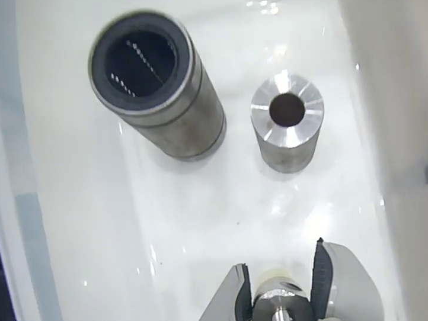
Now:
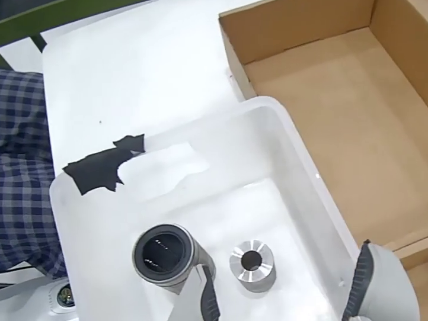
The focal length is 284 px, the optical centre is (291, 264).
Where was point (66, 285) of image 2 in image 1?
hidden
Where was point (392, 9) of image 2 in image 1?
out of view
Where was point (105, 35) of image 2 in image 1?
out of view
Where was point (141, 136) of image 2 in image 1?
out of view
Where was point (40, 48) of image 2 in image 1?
out of view
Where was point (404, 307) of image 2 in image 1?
moved
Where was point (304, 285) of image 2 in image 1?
[352, 174]
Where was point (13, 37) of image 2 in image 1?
out of view
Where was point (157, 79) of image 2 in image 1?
out of view
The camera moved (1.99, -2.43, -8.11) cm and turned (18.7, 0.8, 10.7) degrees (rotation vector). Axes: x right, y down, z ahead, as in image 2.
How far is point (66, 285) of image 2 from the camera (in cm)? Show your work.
Match in image 1: hidden, so can't triangulate
Estimated depth ≈ 49.7 cm
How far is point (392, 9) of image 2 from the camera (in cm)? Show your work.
Match in image 1: out of view, so can't triangulate
Estimated depth ≈ 32.1 cm
